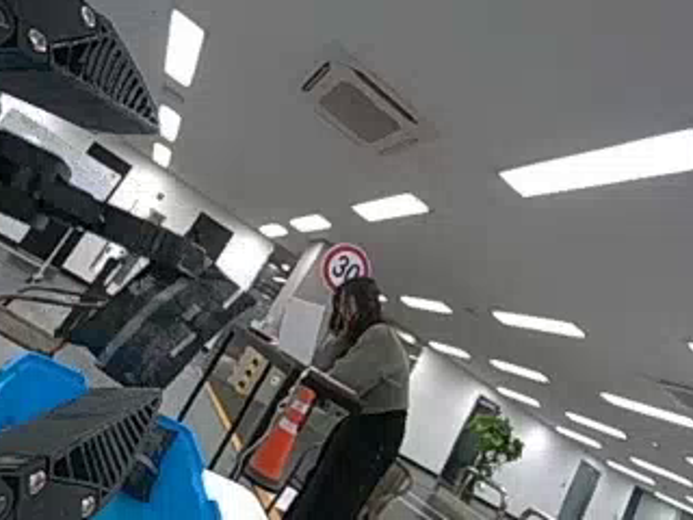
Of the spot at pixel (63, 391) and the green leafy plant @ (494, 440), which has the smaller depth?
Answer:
The spot at pixel (63, 391)
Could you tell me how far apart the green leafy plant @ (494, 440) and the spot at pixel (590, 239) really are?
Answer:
Around 4.51 metres
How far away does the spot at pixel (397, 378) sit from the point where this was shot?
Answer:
Around 2.16 metres
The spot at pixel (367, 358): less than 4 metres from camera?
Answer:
Yep
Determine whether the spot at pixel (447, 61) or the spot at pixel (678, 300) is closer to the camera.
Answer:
The spot at pixel (447, 61)
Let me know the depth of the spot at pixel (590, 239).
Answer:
Around 3.38 metres
